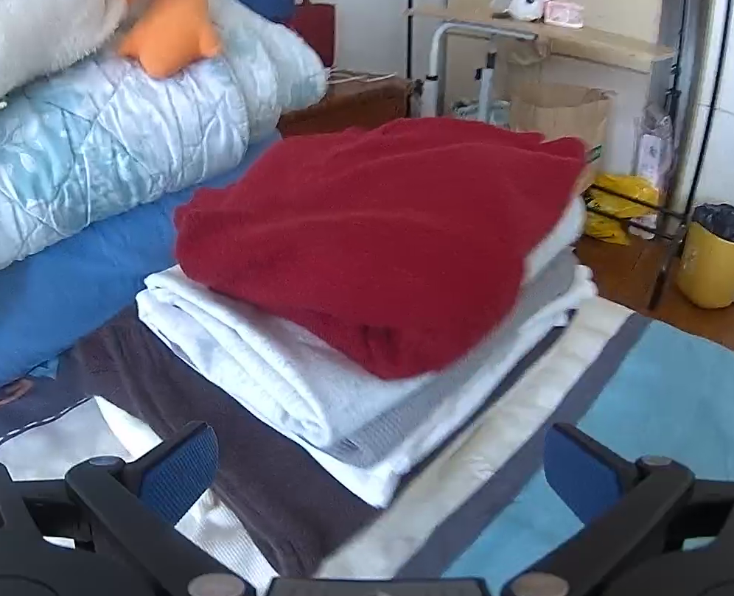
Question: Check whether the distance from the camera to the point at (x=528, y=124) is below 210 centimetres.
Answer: Yes.

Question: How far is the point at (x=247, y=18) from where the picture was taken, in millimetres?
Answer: It's 576 millimetres away.

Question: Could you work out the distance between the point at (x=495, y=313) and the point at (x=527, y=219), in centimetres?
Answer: My estimate is 7.1 centimetres.

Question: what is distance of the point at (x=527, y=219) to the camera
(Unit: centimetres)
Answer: Estimated at 30.7 centimetres.

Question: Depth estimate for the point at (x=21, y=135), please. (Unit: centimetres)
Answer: Roughly 38.4 centimetres.

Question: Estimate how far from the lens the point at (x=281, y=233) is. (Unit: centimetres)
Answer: Roughly 26.8 centimetres.

